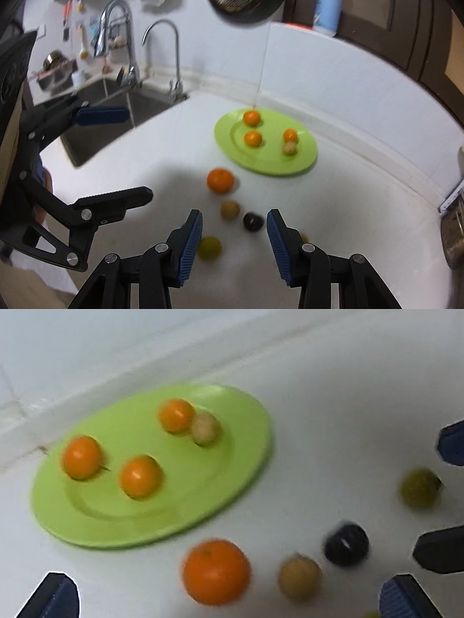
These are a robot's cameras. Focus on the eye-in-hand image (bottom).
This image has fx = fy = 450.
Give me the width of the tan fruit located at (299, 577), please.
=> A gripper closing on the tan fruit located at (299, 577) needs an opening of about 1.0 in.
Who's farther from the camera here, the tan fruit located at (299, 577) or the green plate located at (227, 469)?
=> Seen from the camera, of the tan fruit located at (299, 577) and the green plate located at (227, 469) the further one is the green plate.
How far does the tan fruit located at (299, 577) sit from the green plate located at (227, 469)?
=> The estimated distance from the tan fruit located at (299, 577) to the green plate located at (227, 469) is 5.0 in.
